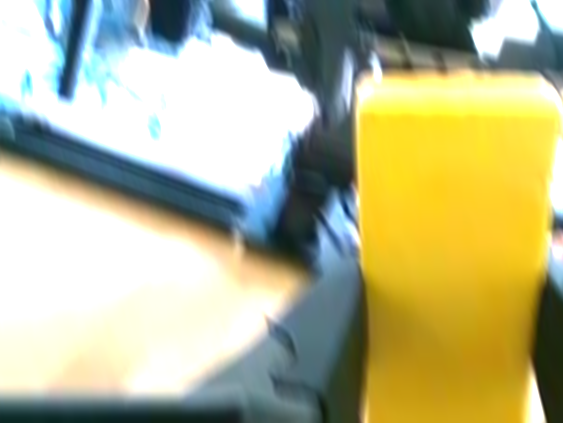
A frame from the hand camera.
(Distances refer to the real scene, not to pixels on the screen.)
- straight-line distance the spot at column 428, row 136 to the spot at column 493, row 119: 1.0 cm
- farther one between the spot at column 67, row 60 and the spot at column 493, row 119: the spot at column 67, row 60
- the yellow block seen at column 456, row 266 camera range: 9.4 cm
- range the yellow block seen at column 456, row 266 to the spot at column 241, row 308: 52.5 cm
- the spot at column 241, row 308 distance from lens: 60.8 cm
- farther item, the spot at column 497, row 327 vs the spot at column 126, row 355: the spot at column 126, row 355
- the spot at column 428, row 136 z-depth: 8.9 cm
